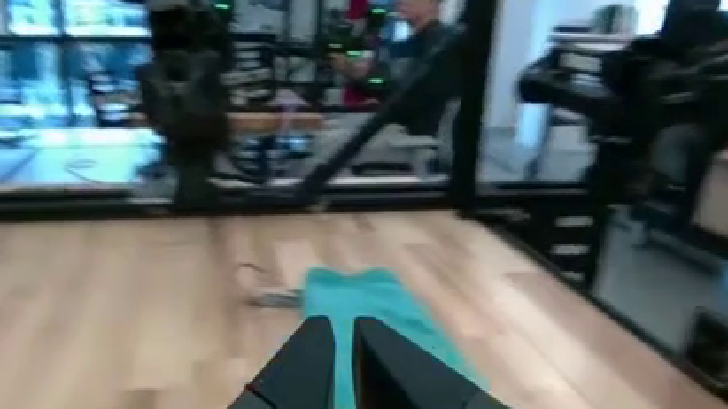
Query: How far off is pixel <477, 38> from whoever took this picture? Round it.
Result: about 74 cm
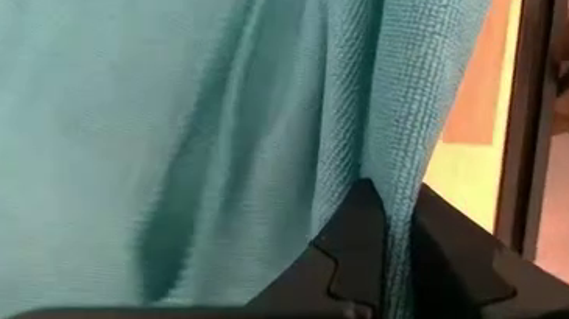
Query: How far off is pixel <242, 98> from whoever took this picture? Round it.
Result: about 14 cm
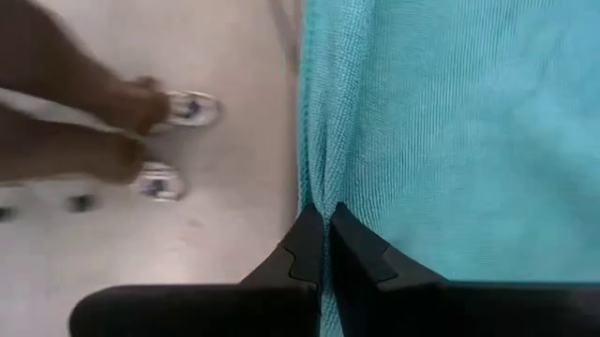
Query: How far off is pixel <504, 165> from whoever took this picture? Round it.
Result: about 13 cm
